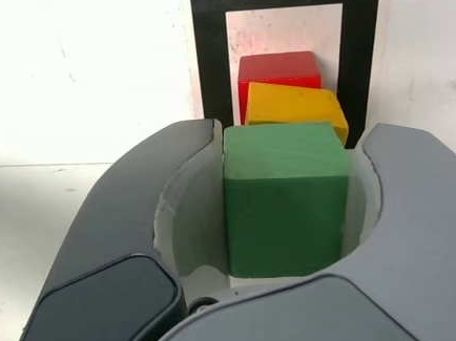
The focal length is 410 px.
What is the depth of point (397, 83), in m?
0.233
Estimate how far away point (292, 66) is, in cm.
21.0
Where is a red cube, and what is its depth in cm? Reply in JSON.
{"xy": [295, 67], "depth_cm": 20.8}
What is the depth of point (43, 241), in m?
0.321
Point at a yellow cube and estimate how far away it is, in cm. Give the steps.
Position in the image: (271, 103)
Edge pixels: (248, 98), (344, 118)
Size in the image = √((344 − 248)² + (118 − 98)²) = 98 px
Actual size ≈ 4.3 cm
Distance = focal length × actual size ÷ size in the image = 410 × 4.3 ÷ 98 = 18.0 cm
